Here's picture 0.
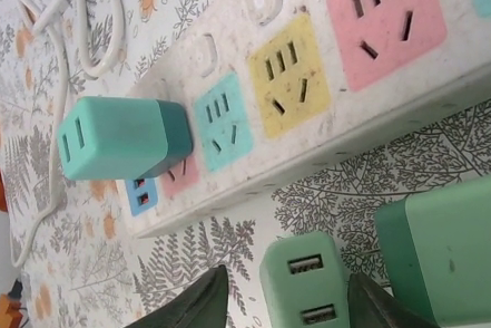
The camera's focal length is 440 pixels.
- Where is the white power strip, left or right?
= right
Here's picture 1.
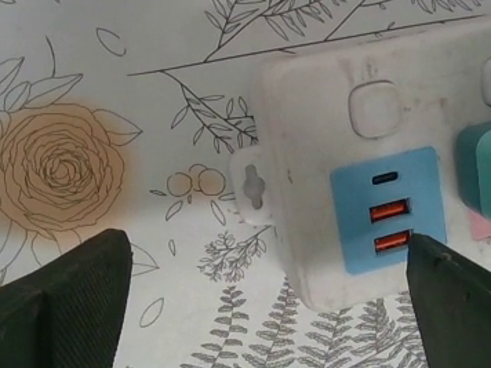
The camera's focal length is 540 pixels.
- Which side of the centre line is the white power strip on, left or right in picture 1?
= right
